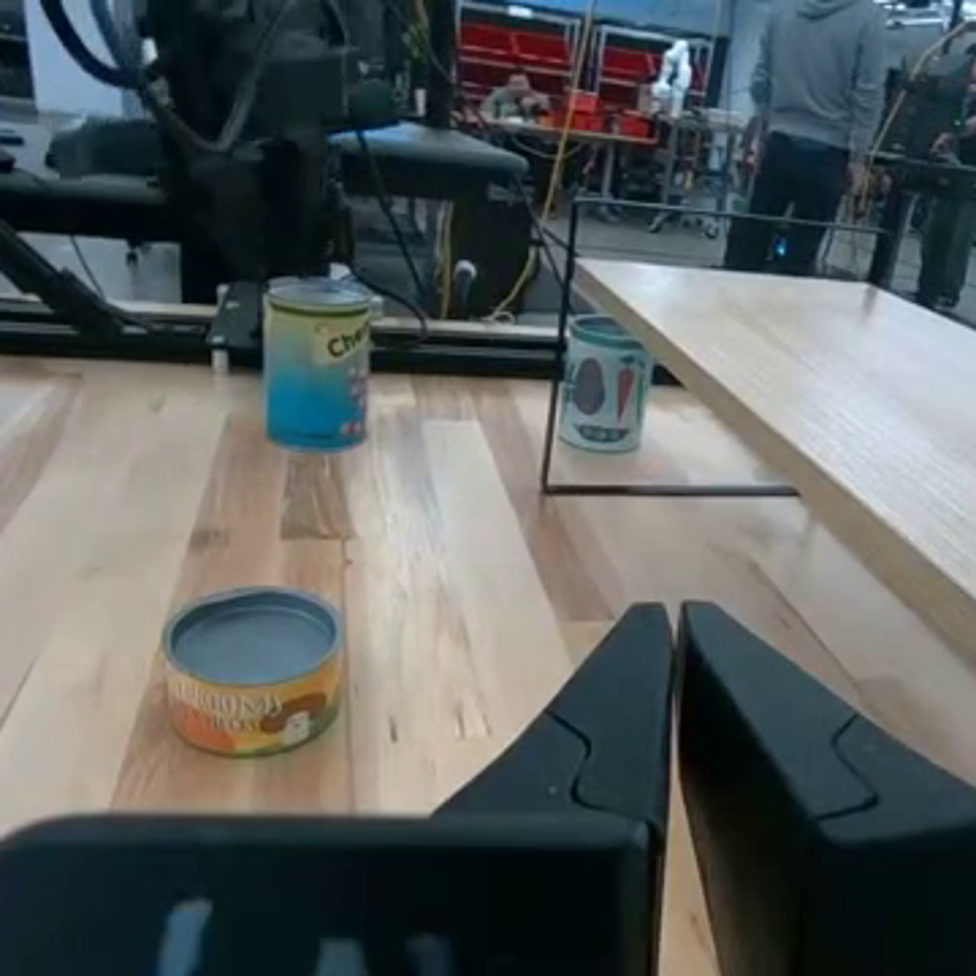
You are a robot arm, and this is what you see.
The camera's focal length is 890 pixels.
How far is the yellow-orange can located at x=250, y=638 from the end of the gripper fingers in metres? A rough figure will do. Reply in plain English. Roughly 0.27 m.
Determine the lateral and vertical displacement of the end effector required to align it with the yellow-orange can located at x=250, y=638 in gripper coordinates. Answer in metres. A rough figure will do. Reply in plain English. You'd move 0.14 m left and 0.11 m down.
